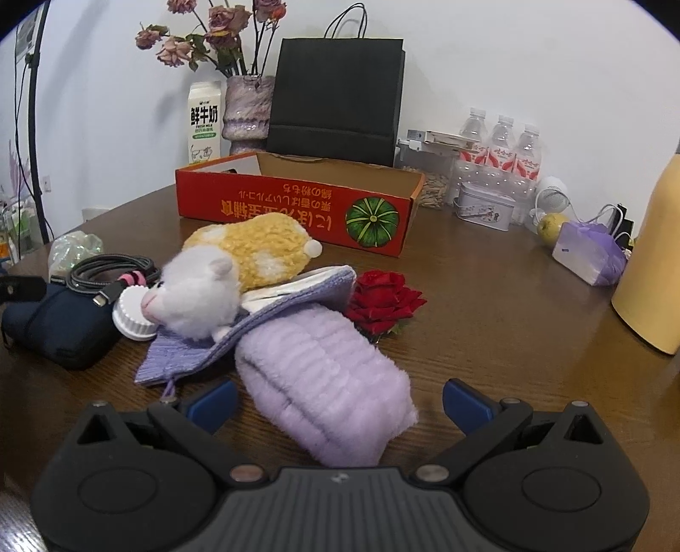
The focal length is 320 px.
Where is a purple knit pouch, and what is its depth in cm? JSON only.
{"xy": [191, 353], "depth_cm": 17.6}
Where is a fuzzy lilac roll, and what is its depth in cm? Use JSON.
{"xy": [327, 382], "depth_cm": 13.7}
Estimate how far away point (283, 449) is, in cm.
14.5
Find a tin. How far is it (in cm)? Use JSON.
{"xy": [485, 208], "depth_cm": 51.4}
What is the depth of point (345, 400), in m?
0.13
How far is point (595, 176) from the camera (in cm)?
50.4
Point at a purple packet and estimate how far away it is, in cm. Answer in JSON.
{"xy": [591, 255], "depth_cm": 36.8}
